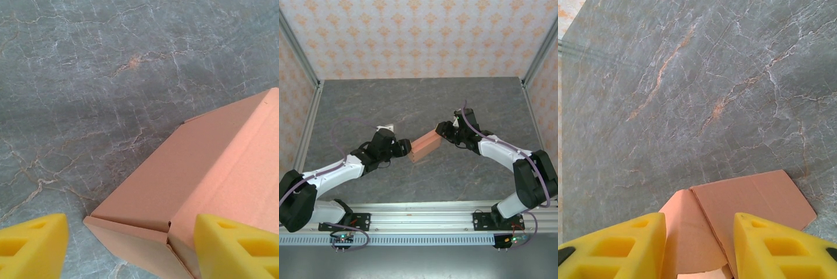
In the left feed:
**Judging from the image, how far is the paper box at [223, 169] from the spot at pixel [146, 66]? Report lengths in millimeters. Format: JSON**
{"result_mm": 165}

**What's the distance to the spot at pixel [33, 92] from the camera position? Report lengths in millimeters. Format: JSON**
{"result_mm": 178}

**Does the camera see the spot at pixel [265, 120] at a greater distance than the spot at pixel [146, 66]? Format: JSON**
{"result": false}

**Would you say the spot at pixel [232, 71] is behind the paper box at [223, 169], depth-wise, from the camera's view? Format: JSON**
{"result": true}

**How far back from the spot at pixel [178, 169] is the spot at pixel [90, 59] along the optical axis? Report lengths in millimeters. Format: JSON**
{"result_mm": 64}

